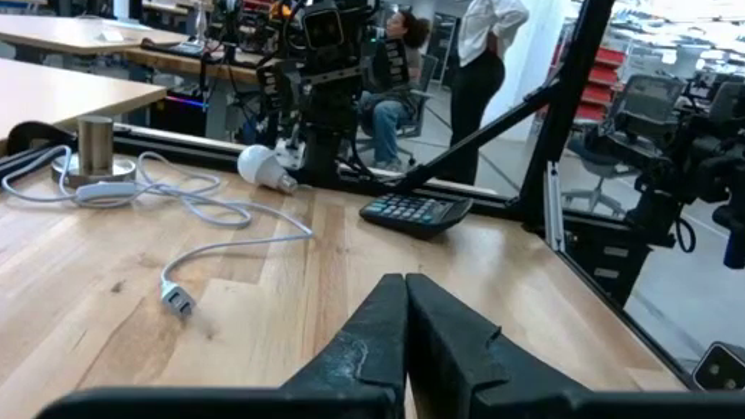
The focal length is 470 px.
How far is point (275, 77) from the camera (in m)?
0.59
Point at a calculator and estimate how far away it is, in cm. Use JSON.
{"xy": [416, 216], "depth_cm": 65.4}
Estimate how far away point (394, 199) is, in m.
0.72
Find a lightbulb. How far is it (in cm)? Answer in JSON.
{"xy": [259, 167], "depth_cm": 69.6}
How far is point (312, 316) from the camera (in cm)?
42.3
